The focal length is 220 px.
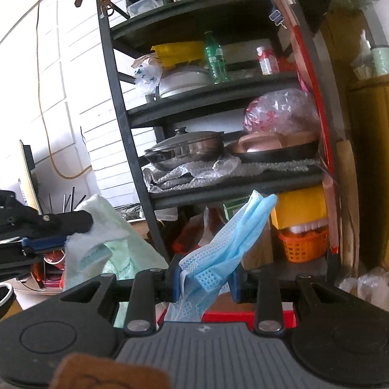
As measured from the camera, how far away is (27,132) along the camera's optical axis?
1110 mm

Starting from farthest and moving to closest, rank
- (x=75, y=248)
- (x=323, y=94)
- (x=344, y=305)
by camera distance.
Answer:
(x=323, y=94) → (x=75, y=248) → (x=344, y=305)

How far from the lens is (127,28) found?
0.513 m

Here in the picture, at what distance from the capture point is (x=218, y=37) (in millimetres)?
740

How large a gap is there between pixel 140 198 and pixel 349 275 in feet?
2.434

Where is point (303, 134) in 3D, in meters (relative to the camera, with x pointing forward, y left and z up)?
(0.527, -0.285, 0.161)

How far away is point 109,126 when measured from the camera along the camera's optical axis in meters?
0.958

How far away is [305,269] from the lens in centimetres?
69.5

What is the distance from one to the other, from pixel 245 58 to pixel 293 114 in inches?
18.79

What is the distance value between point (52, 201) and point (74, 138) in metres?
0.396

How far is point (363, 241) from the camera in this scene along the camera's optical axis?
2.493 ft

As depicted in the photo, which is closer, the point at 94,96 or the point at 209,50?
the point at 209,50

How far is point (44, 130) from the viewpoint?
1.090m

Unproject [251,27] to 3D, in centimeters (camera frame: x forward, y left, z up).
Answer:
(67.1, -21.1, 65.7)

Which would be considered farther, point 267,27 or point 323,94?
point 267,27

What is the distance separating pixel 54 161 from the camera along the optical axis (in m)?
1.132

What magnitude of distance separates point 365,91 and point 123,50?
84.6cm

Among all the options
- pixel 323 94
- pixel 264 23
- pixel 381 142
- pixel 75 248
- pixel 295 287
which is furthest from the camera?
pixel 264 23

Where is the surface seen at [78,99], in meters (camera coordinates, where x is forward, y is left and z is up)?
(0.954, 0.591, 0.489)

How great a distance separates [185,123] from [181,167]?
1.383 feet

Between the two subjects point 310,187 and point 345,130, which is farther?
point 345,130

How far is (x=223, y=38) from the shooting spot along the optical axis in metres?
0.754

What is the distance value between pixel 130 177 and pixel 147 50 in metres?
0.574
